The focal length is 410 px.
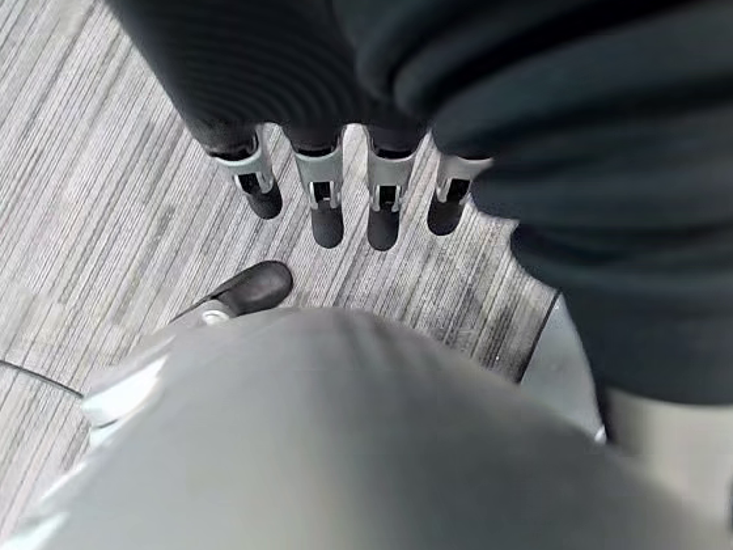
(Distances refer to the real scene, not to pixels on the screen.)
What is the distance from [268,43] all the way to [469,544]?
10.9 centimetres

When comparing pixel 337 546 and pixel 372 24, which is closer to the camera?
pixel 372 24

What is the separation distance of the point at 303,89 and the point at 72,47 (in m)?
0.608

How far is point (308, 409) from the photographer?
149 millimetres

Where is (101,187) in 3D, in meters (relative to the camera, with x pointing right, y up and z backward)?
(-0.324, 0.106, -0.500)

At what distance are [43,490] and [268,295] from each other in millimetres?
344

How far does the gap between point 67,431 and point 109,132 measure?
0.362 metres

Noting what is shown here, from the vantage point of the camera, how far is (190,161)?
20.32 inches

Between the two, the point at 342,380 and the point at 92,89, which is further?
the point at 92,89

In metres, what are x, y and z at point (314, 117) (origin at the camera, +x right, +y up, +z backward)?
(-0.010, 0.030, -0.080)

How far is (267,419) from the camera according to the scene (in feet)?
0.486

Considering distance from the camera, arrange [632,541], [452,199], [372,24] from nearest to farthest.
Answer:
[372,24] < [632,541] < [452,199]

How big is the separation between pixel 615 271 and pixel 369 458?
9.4cm

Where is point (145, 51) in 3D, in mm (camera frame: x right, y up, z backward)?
(-36, 36, -67)

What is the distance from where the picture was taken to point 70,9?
50.7 cm

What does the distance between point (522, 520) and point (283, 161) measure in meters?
0.506

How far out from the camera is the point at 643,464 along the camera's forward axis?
9.9cm

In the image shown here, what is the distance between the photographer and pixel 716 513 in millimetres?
100

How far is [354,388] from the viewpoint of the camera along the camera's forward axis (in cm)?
16.1

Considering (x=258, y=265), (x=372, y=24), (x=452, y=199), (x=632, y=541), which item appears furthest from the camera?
(x=258, y=265)

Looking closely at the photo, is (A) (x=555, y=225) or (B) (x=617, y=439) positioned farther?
(B) (x=617, y=439)

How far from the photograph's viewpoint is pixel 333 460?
124 millimetres

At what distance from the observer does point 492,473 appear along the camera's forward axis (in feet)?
0.370
